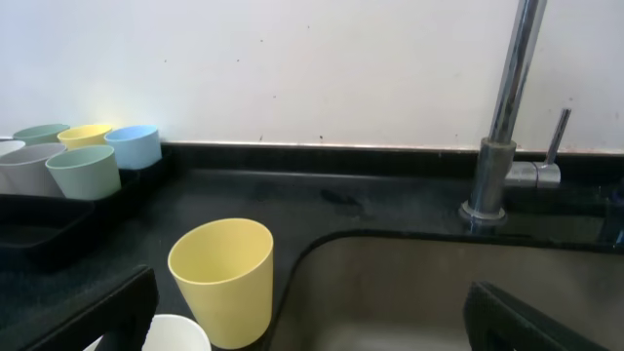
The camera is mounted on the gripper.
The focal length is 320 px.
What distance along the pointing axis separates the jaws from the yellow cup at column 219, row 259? Estimated 13.9cm.
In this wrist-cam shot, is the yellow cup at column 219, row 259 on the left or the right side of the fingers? Looks like left.
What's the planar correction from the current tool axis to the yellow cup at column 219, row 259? The gripper should go 8.1cm left and 11.6cm down.
